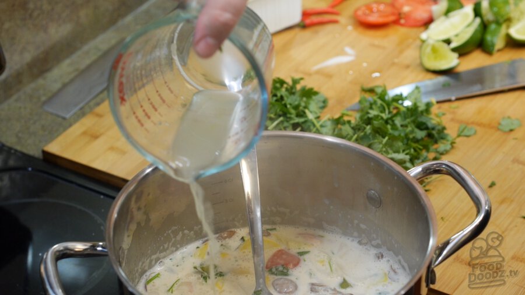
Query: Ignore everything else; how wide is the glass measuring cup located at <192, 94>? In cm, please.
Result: 11.6 cm
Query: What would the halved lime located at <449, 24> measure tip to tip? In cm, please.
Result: 6.3 cm
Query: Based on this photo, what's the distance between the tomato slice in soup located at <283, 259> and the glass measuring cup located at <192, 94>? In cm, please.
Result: 17.7 cm
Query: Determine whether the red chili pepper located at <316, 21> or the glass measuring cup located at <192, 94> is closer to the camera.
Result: the glass measuring cup
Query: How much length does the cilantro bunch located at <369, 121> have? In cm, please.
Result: 19.0 cm
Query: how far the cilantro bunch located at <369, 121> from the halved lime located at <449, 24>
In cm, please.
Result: 21.5 cm
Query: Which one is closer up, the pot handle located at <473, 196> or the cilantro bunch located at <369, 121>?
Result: the pot handle
